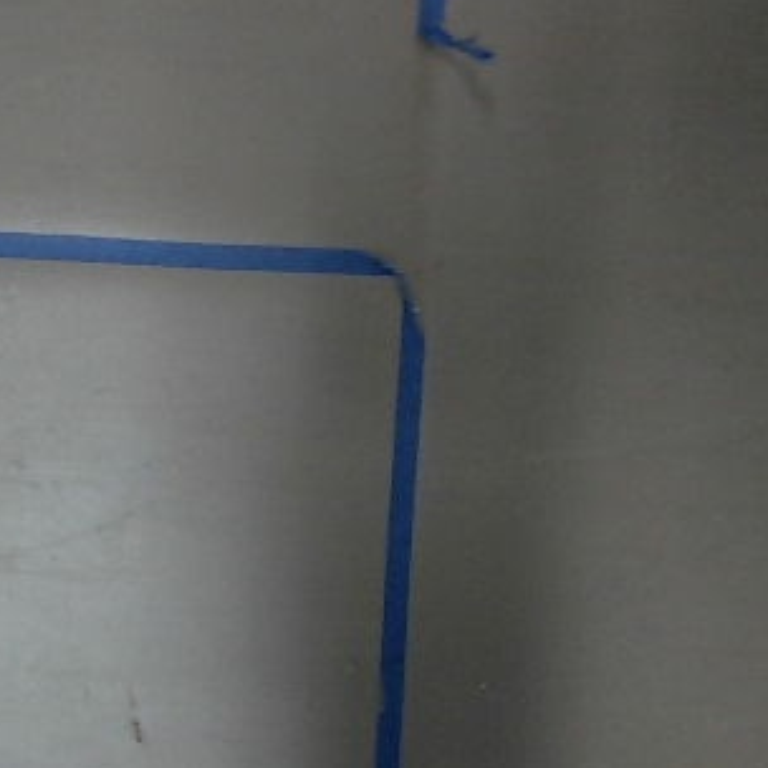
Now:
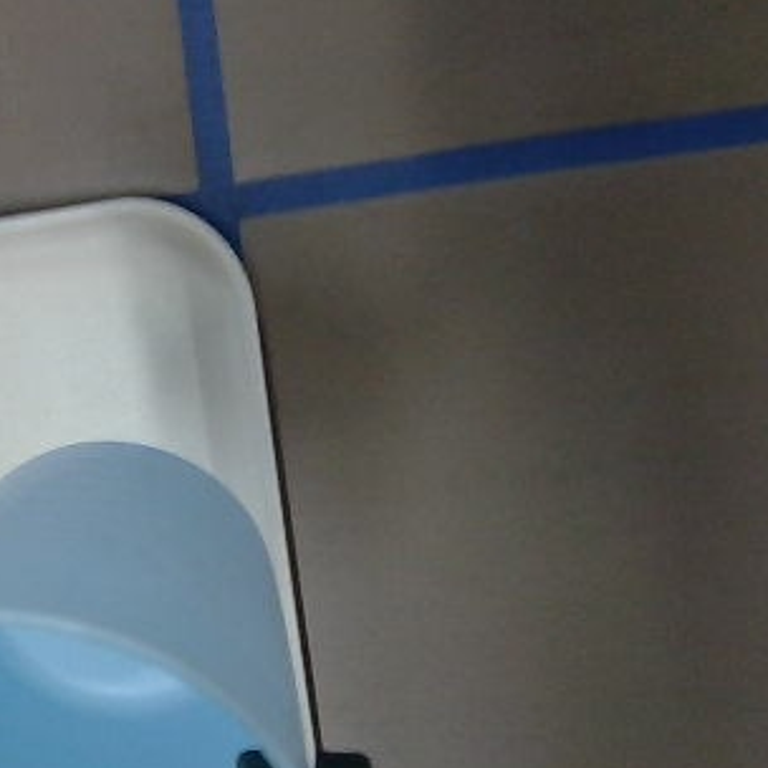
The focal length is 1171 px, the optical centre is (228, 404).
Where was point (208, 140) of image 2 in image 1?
out of view
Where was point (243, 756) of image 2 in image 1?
on the gripper
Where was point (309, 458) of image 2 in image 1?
out of view
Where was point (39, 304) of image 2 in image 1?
out of view
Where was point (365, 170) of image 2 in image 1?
out of view
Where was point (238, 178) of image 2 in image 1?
out of view
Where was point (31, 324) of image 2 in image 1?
out of view
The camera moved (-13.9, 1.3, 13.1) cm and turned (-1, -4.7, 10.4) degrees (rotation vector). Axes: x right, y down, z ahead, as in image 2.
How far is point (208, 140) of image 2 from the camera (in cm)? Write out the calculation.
Match in image 1: out of view, so can't triangulate
Estimated depth: about 32.9 cm
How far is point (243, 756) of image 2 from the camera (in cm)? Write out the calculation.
Match in image 1: it moves with the camera, so can't triangulate
Estimated depth: about 15.7 cm
